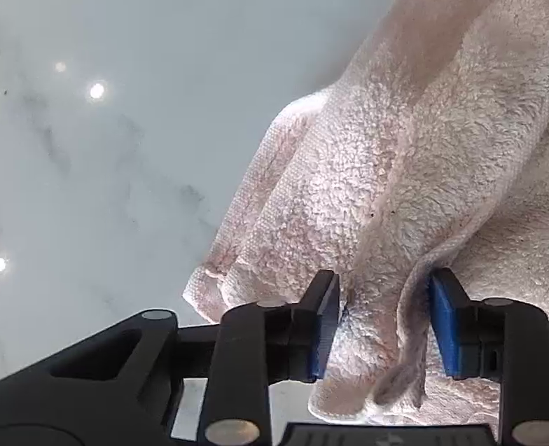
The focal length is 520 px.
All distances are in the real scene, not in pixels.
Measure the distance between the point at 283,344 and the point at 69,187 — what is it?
0.455ft

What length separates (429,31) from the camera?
0.16 metres

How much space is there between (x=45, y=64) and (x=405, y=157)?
164mm

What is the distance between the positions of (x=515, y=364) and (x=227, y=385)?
0.146 feet

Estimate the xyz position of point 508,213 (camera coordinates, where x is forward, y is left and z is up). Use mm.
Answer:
(147, -70, 2)

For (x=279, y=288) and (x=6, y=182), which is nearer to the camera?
(x=279, y=288)

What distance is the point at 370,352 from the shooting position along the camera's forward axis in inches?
5.48

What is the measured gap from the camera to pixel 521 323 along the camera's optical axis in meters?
0.09

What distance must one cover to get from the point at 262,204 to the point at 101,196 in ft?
0.22

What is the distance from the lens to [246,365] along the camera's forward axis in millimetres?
83

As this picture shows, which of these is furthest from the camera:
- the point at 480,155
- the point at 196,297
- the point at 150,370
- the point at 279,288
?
the point at 196,297

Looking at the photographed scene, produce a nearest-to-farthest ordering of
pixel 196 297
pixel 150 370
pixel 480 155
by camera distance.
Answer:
1. pixel 150 370
2. pixel 480 155
3. pixel 196 297

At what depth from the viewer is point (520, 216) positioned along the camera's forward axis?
14.6 centimetres

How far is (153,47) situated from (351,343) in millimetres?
142

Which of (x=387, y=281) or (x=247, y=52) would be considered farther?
(x=247, y=52)

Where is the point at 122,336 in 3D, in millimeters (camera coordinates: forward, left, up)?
(96, 30, -22)

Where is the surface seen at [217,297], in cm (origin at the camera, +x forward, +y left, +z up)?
(18.4, 2.1, -2.6)

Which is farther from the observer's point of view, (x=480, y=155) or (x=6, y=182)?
(x=6, y=182)

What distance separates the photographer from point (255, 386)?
3.02 inches

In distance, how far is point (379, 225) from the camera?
14.2 centimetres

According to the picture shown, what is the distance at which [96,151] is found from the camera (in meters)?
0.20

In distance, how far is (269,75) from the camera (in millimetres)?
199

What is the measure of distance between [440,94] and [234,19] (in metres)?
0.10
